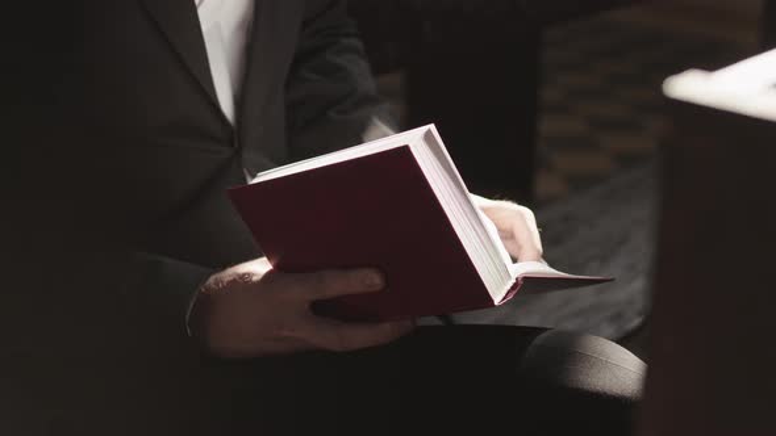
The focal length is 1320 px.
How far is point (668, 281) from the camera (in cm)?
79.2
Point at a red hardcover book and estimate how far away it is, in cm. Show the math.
Position in the image: (389, 230)
Endpoints: (229, 191), (605, 280)
Span in the image = √((605 - 229)² + (280 - 191)²) = 386 px
Real span ≈ 30.0 cm
Depth = focal length · real span / span in the image = 1320 · 30.0 / 386 = 102.6 cm
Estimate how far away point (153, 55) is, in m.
1.205
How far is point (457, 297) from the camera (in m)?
1.041
